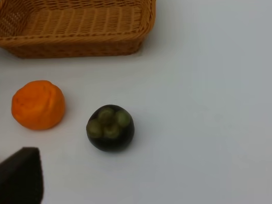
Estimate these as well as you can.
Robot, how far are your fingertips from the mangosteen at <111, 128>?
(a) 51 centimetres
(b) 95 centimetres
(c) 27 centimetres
c
